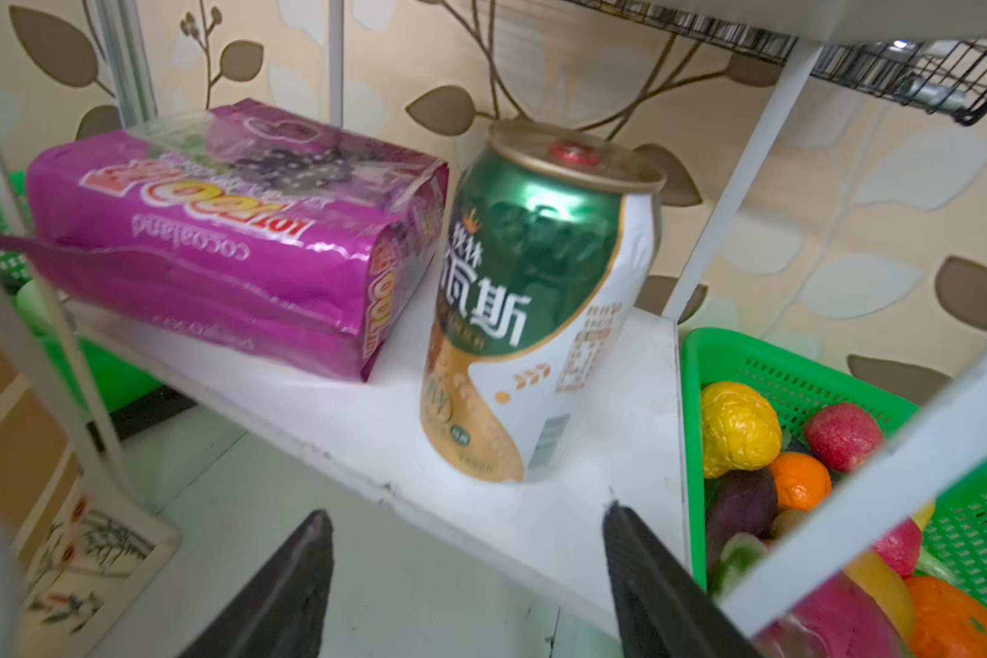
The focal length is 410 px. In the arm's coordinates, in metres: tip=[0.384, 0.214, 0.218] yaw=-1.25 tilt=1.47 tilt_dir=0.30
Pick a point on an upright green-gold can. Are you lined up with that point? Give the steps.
Upright green-gold can: pixel (536, 297)
Where the gripper would land if lowered straight down: (433, 629)
Offset right in the picture ≈ 0.013 m
Offset up in the picture ≈ 0.041 m
Picture right, in the arm's axes = (cos(yaw), sin(yaw)) = (cos(-1.25), sin(-1.25)) = (0.315, -0.949)
Picture up, in the arm's axes = (-sin(yaw), cos(yaw)) = (0.949, 0.315)
Move = offset right × picture right + offset up × picture up = 0.013 × (0.315, -0.949) + 0.041 × (0.949, 0.315) = (0.043, 0.001) m
Goal = tip + move = (0.384, 0.214) + (0.043, 0.001) = (0.427, 0.215) m
Length of the move = √(0.043² + 0.001²) = 0.043 m
Lined up (within 0.02 m)? 0.043 ≥ 0.02, so no
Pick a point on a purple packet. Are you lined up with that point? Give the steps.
Purple packet: pixel (225, 228)
Where the gripper would land if lowered straight down: (433, 629)
Offset right in the picture ≈ -0.090 m
Offset up in the picture ≈ 0.084 m
Picture right, in the arm's axes = (cos(yaw), sin(yaw)) = (cos(-1.25), sin(-1.25)) = (0.315, -0.949)
Picture up, in the arm's axes = (-sin(yaw), cos(yaw)) = (0.949, 0.315)
Move = offset right × picture right + offset up × picture up = -0.090 × (0.315, -0.949) + 0.084 × (0.949, 0.315) = (0.051, 0.112) m
Goal = tip + move = (0.384, 0.214) + (0.051, 0.112) = (0.435, 0.326) m
Length of the move = √(0.051² + 0.112²) = 0.123 m
Lined up (within 0.02 m)? 0.123 ≥ 0.02, so no
